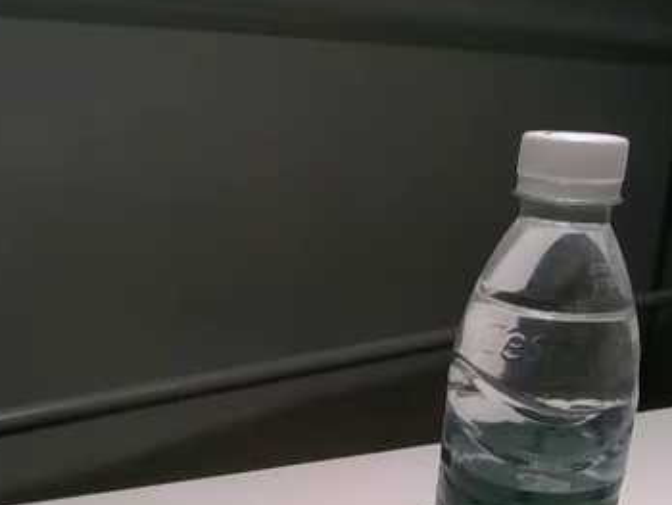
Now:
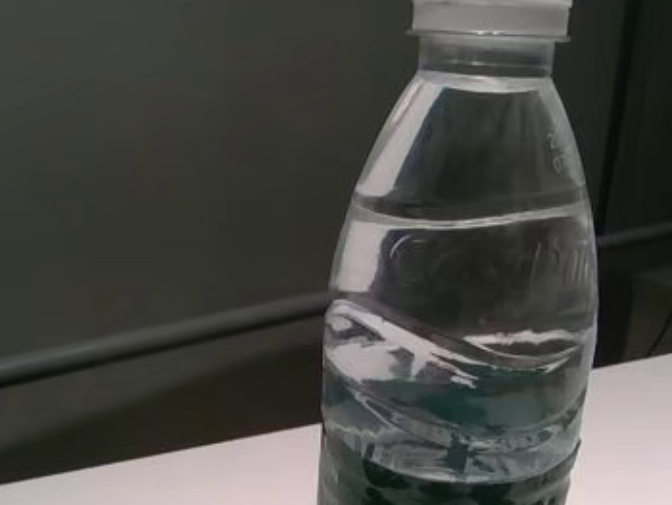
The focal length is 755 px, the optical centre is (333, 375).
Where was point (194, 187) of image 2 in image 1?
[282, 241]
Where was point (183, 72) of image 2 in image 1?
[277, 141]
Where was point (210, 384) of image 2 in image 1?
[285, 419]
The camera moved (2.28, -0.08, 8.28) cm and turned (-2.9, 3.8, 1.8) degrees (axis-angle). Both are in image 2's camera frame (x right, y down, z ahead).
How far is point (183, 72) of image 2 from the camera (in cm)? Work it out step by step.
Same point in image 1: (277, 141)
Lens distortion: small
Corrected for the turn = (277, 141) rotated by (2.9, -3.8, -1.8) degrees = (217, 99)
Disparity in x = 217 − 183 = 34 px
Pixels from centre = 217 − 333 = -116 px
Depth = (focal length × move right − pixels from centre × move ahead) / disparity = (755 × 2.28 − (-116) × 8.28) / 34 = (1721.4 − (-960.48)) / 34 = 2681.88 / 34 = 78.9 cm
